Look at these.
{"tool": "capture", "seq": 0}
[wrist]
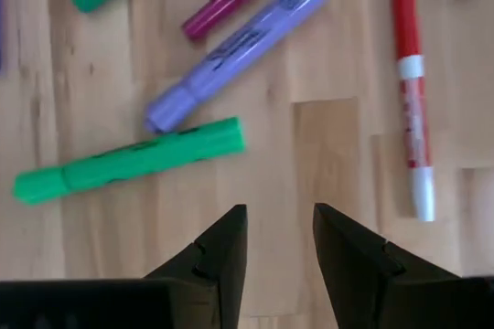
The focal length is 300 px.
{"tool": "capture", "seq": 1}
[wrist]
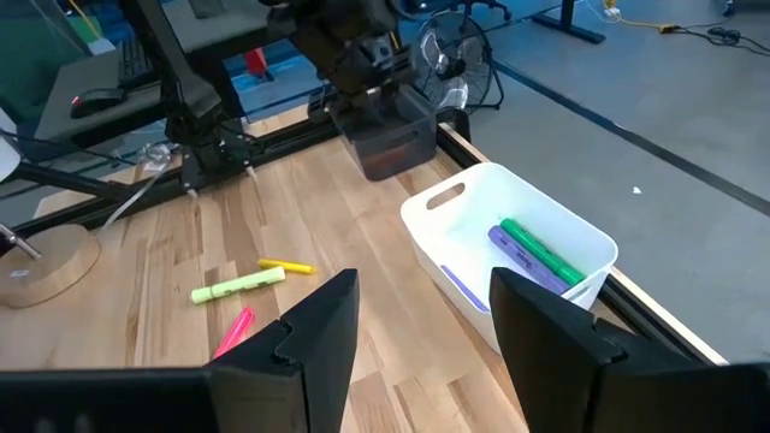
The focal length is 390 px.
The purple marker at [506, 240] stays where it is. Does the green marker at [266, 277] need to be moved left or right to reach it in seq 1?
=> right
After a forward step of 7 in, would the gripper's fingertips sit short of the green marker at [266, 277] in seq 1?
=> yep
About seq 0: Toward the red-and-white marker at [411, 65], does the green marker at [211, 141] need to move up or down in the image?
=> up
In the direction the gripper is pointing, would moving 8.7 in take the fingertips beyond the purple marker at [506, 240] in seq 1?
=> nope
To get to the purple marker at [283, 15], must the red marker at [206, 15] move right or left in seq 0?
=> right
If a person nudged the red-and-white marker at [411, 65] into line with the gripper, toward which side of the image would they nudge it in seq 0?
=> left
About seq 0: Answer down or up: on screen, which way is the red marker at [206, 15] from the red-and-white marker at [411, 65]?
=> up
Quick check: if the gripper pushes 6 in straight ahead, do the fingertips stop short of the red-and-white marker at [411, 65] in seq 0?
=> nope
